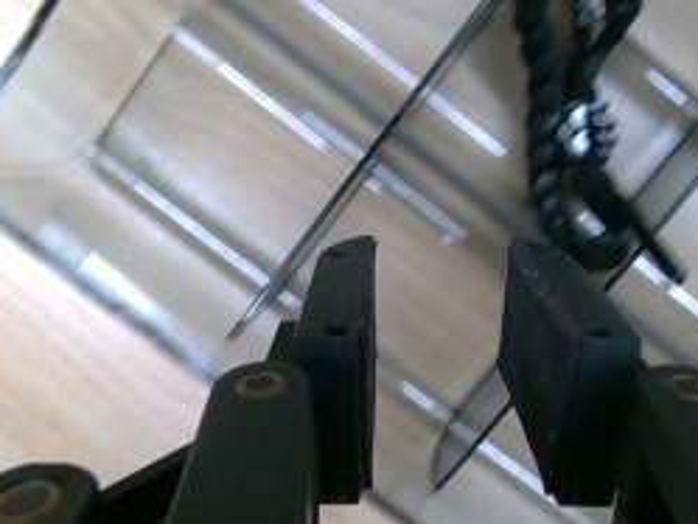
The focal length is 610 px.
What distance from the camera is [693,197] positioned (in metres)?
0.150

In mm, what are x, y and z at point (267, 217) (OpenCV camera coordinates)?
(-21, -12, 161)

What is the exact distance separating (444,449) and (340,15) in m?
0.117

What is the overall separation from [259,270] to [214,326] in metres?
0.020

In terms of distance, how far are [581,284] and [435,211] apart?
7.5cm

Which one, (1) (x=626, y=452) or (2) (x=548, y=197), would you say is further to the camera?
(2) (x=548, y=197)

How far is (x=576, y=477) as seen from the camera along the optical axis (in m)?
0.076

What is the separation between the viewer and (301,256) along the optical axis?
6.37 inches

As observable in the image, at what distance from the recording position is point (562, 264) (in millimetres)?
90

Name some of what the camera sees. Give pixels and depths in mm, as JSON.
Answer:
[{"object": "organizer", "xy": [63, 144], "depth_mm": 164}]

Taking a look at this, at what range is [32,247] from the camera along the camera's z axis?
168 millimetres

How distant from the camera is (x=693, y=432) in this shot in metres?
0.059

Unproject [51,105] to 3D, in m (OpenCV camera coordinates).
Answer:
(-0.076, -0.040, 0.163)

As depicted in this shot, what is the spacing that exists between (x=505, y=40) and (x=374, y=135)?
0.040 m

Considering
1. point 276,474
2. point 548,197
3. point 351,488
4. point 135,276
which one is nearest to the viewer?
point 276,474

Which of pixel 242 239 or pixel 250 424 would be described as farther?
pixel 242 239

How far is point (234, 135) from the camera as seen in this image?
15.9cm

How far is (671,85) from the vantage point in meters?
0.147
